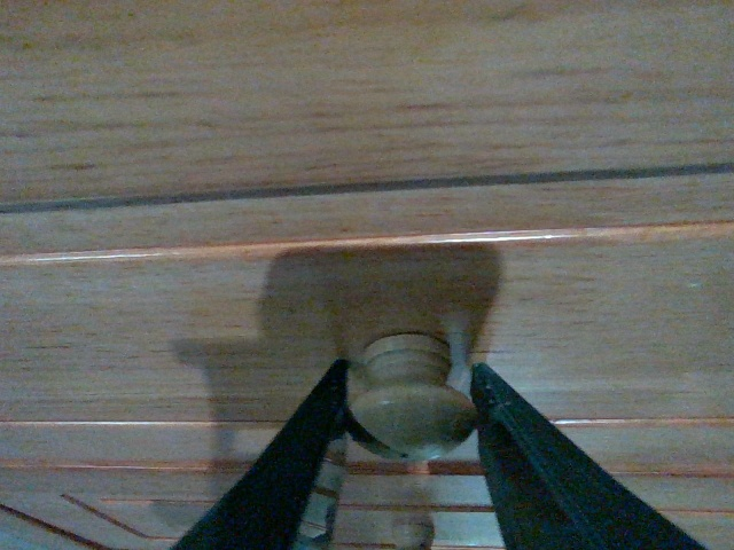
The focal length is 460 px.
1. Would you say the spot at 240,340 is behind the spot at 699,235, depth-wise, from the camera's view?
Yes
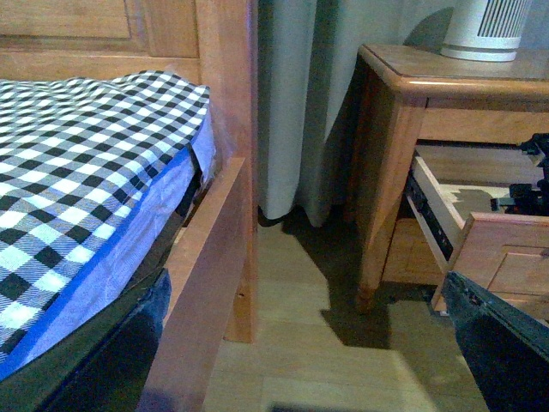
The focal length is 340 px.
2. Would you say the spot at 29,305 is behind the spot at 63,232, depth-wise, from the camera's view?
No
